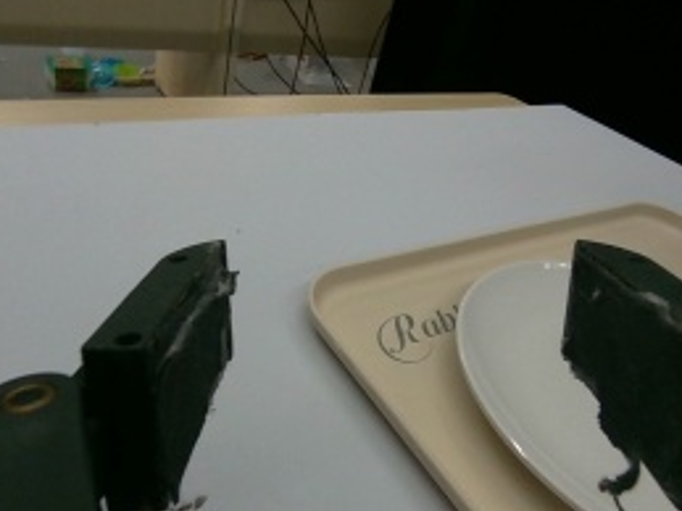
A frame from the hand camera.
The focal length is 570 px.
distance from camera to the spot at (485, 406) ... 25 centimetres
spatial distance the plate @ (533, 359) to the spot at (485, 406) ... 7 centimetres
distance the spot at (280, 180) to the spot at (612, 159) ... 44 centimetres
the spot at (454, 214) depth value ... 43 centimetres
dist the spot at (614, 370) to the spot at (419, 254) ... 26 centimetres
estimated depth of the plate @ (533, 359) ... 30 centimetres
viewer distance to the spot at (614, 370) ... 8 centimetres
